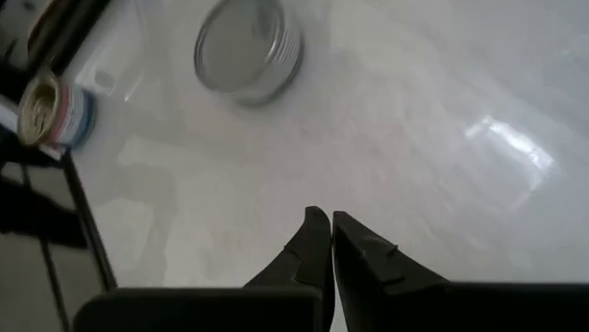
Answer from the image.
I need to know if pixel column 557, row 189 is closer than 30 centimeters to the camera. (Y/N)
Y.
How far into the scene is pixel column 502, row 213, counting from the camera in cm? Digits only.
17.0
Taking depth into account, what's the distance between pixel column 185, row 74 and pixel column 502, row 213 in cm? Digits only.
30.1
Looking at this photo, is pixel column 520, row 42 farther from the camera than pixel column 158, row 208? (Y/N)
N.
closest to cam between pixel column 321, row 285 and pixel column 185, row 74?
pixel column 321, row 285
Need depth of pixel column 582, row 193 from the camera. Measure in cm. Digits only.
15.4
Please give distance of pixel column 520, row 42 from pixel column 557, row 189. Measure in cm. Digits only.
8.9
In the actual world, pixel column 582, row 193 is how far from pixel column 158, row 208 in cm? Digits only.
32.3
